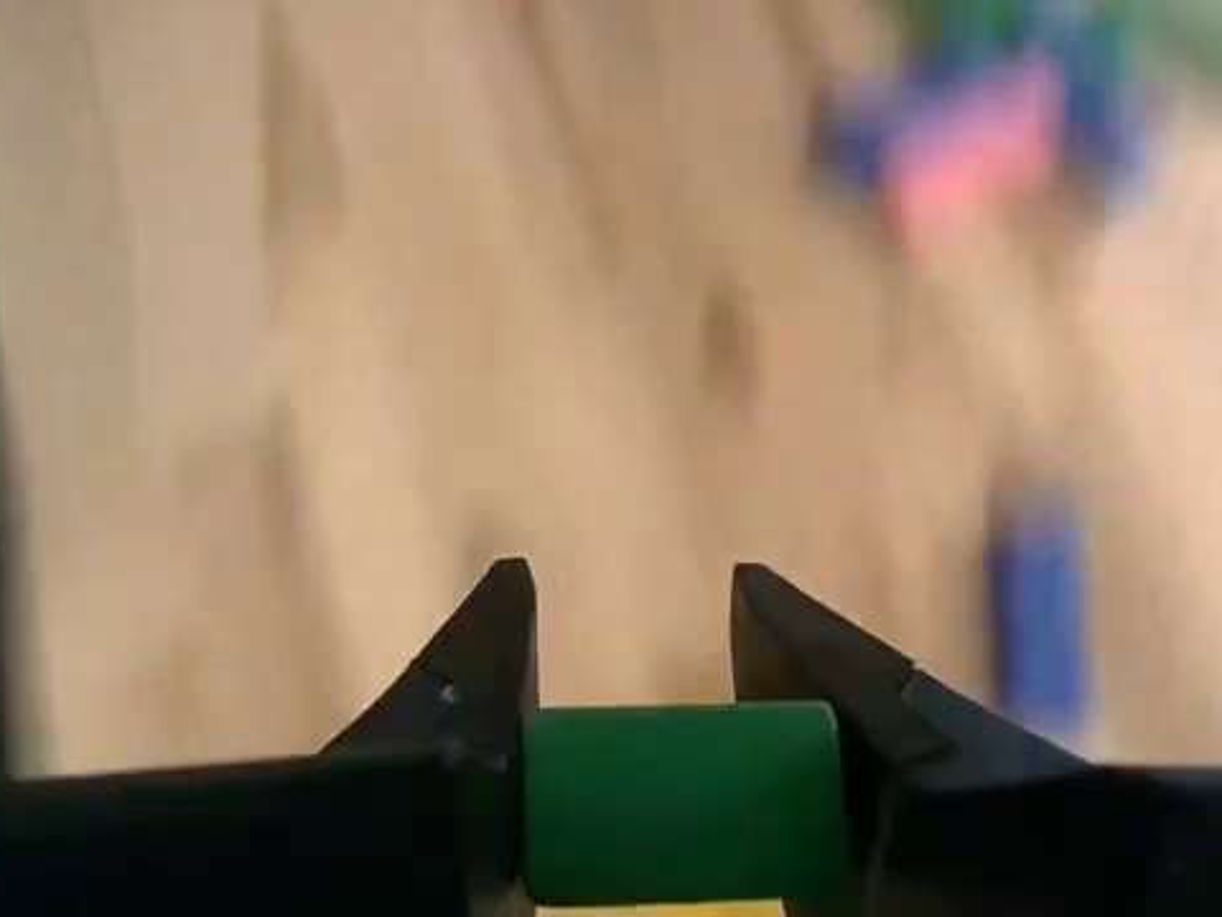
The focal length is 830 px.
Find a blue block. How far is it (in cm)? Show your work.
Location: (1037, 556)
Opposite edges: (994, 618), (1086, 615)
Apparent size = sqrt((1086 - 994)^2 + (618 - 615)^2) = 92 px
Physical size ≈ 3.0 cm
Depth = focal length * physical size / apparent size = 830 * 3.0 / 92 = 27.1 cm
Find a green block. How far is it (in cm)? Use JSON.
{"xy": [686, 813], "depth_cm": 5.9}
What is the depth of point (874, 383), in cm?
29.1
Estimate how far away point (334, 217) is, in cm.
30.4
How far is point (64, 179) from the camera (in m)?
0.31
